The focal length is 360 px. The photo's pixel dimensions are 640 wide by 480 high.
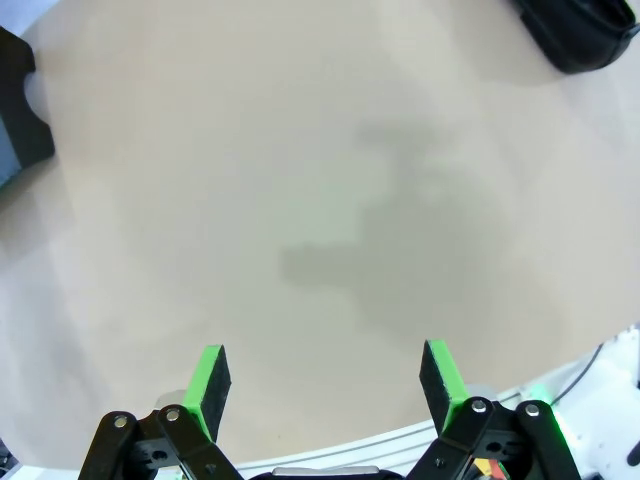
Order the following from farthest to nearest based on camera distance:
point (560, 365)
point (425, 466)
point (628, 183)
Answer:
point (560, 365)
point (628, 183)
point (425, 466)

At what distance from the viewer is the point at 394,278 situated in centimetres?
30.8

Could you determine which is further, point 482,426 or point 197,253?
point 197,253

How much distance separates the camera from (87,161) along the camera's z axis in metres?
0.311

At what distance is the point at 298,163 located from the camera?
0.297m

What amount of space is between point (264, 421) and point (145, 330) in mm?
155

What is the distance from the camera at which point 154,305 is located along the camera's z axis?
0.332 meters

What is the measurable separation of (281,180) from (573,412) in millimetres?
517

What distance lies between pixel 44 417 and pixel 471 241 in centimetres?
61.1

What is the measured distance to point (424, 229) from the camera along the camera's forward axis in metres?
0.299

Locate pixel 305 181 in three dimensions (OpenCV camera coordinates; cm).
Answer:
(-1.2, -5.4, 30.0)

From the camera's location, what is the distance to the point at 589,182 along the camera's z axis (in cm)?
27.6

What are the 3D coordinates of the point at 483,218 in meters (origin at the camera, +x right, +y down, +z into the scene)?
(0.142, -0.025, 0.292)

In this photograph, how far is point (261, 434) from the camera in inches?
13.79

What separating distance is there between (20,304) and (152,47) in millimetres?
357

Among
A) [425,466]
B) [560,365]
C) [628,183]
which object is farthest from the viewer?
[560,365]

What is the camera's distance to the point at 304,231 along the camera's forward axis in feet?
1.008

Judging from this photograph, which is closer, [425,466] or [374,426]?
[425,466]

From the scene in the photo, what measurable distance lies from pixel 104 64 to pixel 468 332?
446 mm

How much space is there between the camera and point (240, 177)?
30.3 cm

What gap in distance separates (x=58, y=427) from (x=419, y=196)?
56.9 cm

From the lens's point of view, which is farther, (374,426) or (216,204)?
(374,426)

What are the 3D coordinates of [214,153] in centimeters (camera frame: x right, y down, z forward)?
(-9.2, -8.1, 30.1)
